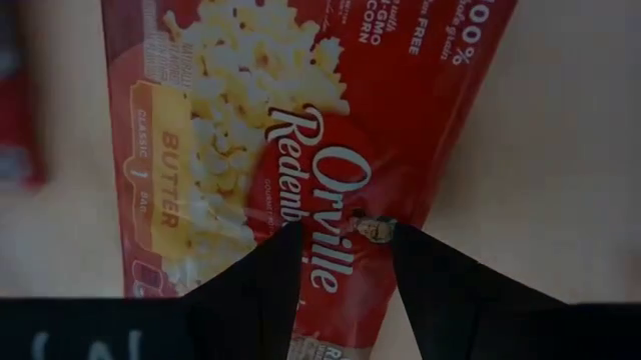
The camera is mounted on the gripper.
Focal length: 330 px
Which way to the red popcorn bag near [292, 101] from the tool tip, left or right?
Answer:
left
